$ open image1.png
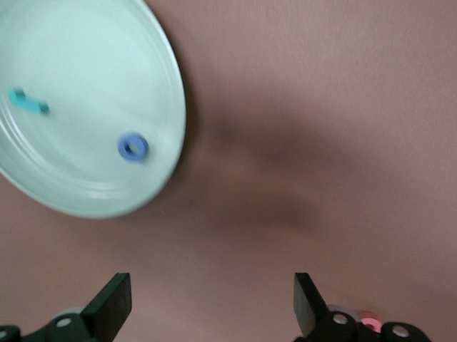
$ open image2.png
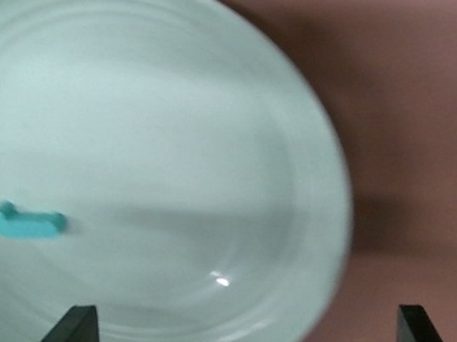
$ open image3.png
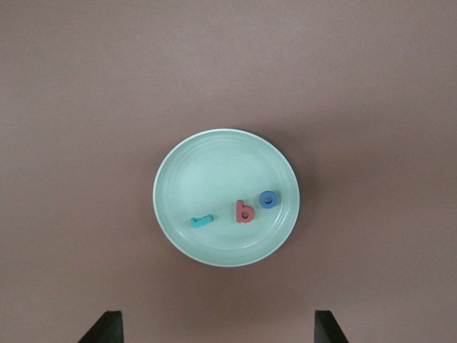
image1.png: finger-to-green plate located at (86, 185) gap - 0.158 m
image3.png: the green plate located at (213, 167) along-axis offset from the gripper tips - 0.289 m
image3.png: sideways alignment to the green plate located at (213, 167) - Left by 0.028 m
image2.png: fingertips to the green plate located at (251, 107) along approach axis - 0.051 m
